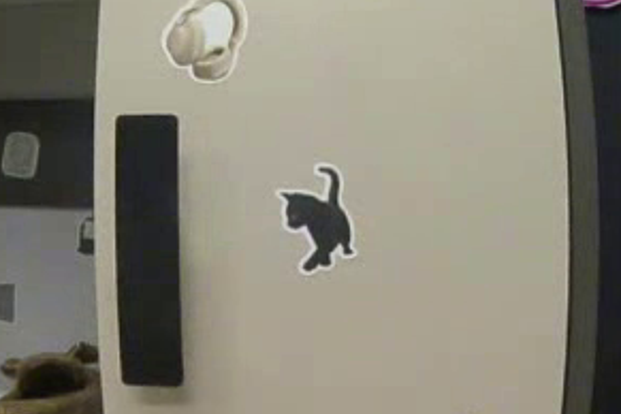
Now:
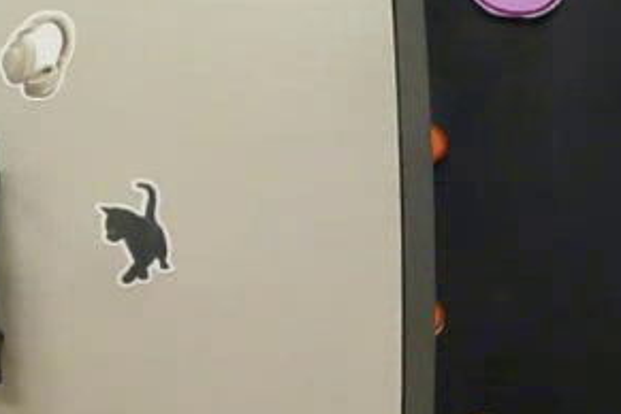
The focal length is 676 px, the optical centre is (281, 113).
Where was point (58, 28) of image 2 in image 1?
[228, 8]
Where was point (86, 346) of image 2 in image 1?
[266, 335]
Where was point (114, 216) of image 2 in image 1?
[295, 202]
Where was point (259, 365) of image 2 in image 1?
[436, 346]
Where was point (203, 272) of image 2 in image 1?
[381, 256]
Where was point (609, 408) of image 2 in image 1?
out of view
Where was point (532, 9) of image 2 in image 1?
out of view
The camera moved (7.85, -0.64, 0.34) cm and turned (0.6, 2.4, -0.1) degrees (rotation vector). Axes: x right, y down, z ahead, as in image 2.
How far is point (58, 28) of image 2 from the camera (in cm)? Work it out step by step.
Same point in image 1: (228, 8)
Lens distortion: too large to triangulate
Depth ≈ 35.5 cm
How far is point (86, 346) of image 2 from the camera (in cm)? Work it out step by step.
Same point in image 1: (266, 335)
Lens distortion: too large to triangulate
Depth ≈ 32.6 cm
